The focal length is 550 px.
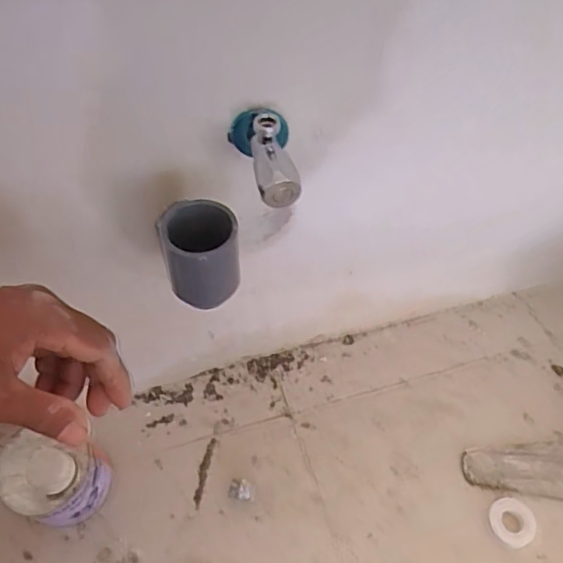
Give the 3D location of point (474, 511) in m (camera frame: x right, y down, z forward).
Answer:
(0.227, 0.271, 0.650)

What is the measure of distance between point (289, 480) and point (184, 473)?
0.418 feet

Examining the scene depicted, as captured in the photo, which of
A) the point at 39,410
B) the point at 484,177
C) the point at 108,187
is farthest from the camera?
the point at 484,177

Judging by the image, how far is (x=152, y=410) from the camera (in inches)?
28.32

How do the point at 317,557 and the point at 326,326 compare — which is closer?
the point at 317,557

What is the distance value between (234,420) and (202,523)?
0.128 meters

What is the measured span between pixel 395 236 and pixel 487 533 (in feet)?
1.175

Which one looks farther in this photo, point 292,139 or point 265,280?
point 265,280

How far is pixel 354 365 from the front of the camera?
2.516 feet

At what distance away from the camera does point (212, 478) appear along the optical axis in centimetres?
67.2

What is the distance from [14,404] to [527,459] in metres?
0.612

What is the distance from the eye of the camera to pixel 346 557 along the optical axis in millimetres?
619

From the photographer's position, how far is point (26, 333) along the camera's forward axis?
30.1 cm

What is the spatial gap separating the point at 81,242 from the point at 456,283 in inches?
19.96

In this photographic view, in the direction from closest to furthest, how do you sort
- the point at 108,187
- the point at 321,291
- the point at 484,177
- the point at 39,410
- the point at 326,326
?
the point at 39,410 → the point at 108,187 → the point at 484,177 → the point at 321,291 → the point at 326,326

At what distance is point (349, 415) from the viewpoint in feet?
2.364

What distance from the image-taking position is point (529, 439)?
70.1 centimetres

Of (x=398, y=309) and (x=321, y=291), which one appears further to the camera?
(x=398, y=309)

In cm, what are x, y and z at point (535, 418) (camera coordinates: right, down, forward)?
(33.0, 17.8, 71.7)

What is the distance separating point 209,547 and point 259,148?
0.455 meters

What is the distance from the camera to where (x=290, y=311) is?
69.5cm

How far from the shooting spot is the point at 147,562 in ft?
2.021

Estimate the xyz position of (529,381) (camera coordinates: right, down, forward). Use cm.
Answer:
(33.9, 13.7, 75.4)
